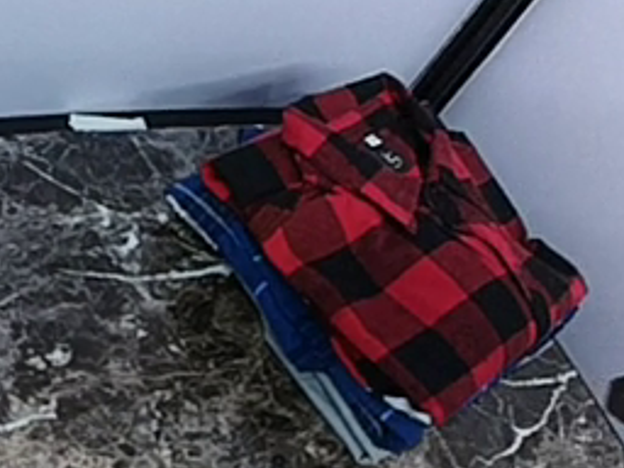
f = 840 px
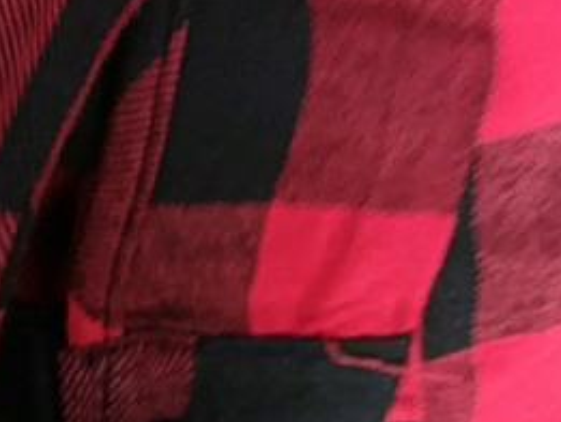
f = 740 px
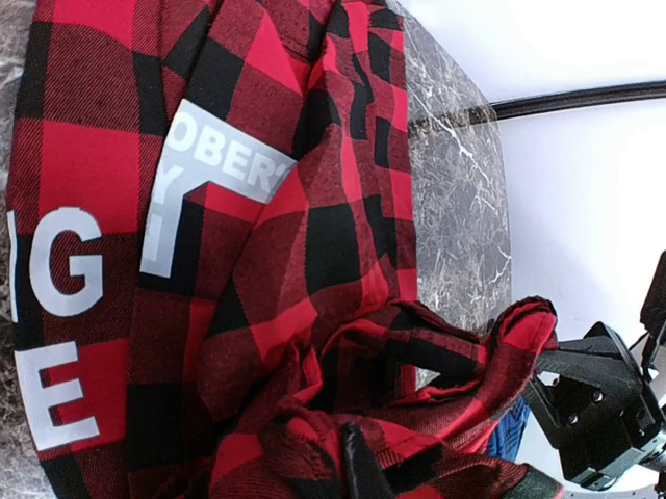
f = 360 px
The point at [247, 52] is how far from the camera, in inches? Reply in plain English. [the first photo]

The distance between the lens and the point at [247, 52] is 26.4 inches.

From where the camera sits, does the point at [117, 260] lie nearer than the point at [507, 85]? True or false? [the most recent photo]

true

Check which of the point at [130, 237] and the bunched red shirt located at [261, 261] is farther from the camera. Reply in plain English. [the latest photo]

Measured from the camera, the farther of the point at [130, 237] and the bunched red shirt located at [261, 261] is the bunched red shirt located at [261, 261].

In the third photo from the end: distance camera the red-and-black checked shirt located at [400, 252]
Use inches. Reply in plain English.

Relative to the camera, the red-and-black checked shirt located at [400, 252] sits at a depth of 21.0 inches.

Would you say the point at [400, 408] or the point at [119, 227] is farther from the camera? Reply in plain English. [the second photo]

Out of the point at [400, 408] and the point at [119, 227], the one further from the camera is the point at [400, 408].

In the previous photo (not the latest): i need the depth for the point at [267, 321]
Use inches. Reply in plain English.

Along the camera's viewing axis, the point at [267, 321] is 4.3 inches out.

